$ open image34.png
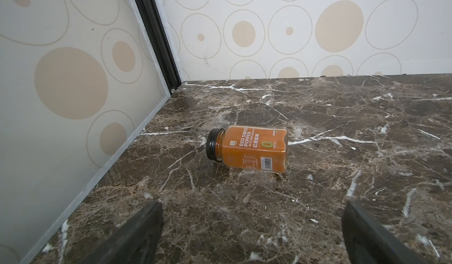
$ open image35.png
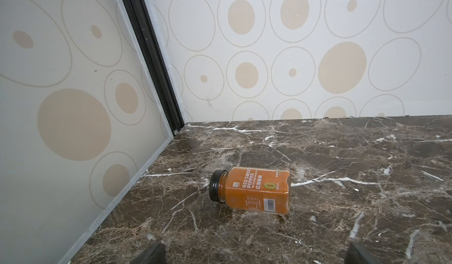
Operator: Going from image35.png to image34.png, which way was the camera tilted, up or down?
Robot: down
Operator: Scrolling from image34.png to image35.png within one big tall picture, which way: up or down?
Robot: up
